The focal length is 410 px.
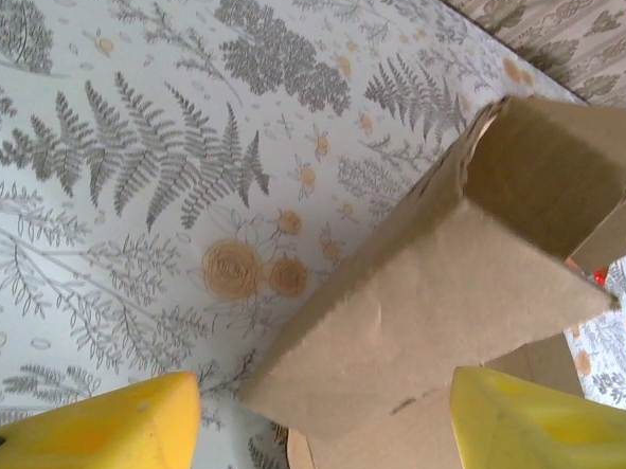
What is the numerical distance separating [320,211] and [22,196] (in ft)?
0.61

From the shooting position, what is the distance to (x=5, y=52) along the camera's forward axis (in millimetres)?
224

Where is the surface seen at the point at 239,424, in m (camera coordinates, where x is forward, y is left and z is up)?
(0.238, 0.043, -0.110)

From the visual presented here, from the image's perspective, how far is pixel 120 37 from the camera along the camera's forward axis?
0.26 meters

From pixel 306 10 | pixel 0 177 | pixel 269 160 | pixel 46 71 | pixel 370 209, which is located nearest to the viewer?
pixel 0 177

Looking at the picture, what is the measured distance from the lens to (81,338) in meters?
0.21

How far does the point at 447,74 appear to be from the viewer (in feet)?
1.57

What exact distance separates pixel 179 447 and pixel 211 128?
0.23 m

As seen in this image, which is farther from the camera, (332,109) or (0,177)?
(332,109)

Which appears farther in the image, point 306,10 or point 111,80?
point 306,10

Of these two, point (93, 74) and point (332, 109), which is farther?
point (332, 109)

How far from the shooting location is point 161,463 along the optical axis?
0.07 m

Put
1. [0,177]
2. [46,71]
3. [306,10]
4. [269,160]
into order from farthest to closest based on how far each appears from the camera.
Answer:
[306,10] → [269,160] → [46,71] → [0,177]

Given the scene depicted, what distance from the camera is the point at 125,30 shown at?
0.27 m

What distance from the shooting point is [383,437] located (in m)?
0.27

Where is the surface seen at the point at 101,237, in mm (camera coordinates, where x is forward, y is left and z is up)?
(225, 115, -2)

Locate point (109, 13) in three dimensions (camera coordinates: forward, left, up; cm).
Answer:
(26.4, 13.0, 14.1)

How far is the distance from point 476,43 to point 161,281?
51.5cm

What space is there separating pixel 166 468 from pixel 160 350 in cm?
16.0

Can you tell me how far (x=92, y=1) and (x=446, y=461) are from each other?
382 mm

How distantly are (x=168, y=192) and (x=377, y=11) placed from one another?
0.32 metres

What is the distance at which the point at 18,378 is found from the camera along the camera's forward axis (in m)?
0.19

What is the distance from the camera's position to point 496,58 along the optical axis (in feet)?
1.86
